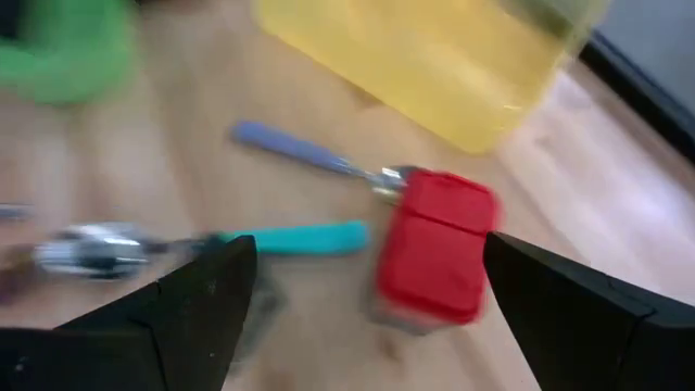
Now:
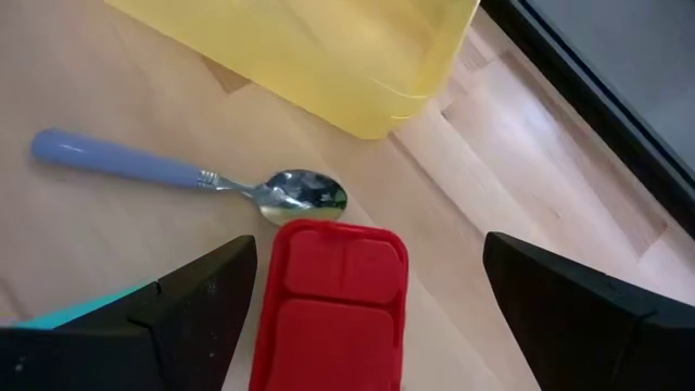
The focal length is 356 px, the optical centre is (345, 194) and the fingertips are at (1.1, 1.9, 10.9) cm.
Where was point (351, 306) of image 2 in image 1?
[458, 229]
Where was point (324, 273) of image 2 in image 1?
[440, 205]
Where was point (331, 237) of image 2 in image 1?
[446, 184]
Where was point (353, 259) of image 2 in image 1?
[460, 200]
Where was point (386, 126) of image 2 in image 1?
[488, 140]
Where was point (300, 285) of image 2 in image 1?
[422, 209]
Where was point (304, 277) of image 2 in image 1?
[425, 205]
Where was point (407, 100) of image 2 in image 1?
[504, 113]
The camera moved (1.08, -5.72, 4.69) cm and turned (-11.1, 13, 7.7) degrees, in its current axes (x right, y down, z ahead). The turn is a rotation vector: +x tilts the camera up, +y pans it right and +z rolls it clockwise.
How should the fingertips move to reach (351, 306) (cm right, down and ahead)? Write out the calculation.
Same point in image 1: (458, 229)
Lens distortion: small
Without the rotation = (458, 229) rotated by (11.1, -13, -7.7) degrees = (373, 150)
Disparity in y = 150 - 306 = -156 px
Pixels from centre = 150 - 194 = -44 px
Depth = (focal length * move down - pixels from centre * move ahead) / disparity = (356 * (-5.72) - (-44) * 4.69) / (-156) = (-2036.32 - (-206.36)) / (-156) = -1829.96 / (-156) = 11.7 cm
Right of the camera = (x - centre x) * depth / focal length = (351 - 345) * 11.7 / 356 = 0.2 cm
Down from the camera = (y - centre y) * depth / focal length = (306 - 194) * 11.7 / 356 = 3.7 cm
Offset = (right, down, depth) - fingertips = (0.2, 3.7, 11.7) - (1.1, 1.9, 10.9) = (-0.9, 1.8, 0.8) cm
Between the fingers? no
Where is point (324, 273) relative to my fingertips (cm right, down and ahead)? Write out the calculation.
Same point in image 1: (440, 205)
Lens distortion: small
Without the rotation = (440, 205) rotated by (11.1, -13, -7.7) degrees = (354, 129)
Disparity in y = 129 - 273 = -144 px
Pixels from centre = 129 - 194 = -65 px
Depth = (focal length * move down - pixels from centre * move ahead) / disparity = (356 * (-5.72) - (-65) * 4.69) / (-144) = (-2036.32 - (-304.85)) / (-144) = -1731.47 / (-144) = 12.0 cm
Right of the camera = (x - centre x) * depth / focal length = (324 - 345) * 12.0 / 356 = -0.7 cm
Down from the camera = (y - centre y) * depth / focal length = (273 - 194) * 12.0 / 356 = 2.7 cm
Offset = (right, down, depth) - fingertips = (-0.7, 2.7, 12.0) - (1.1, 1.9, 10.9) = (-1.8, 0.8, 1.1) cm
Between the fingers? maybe
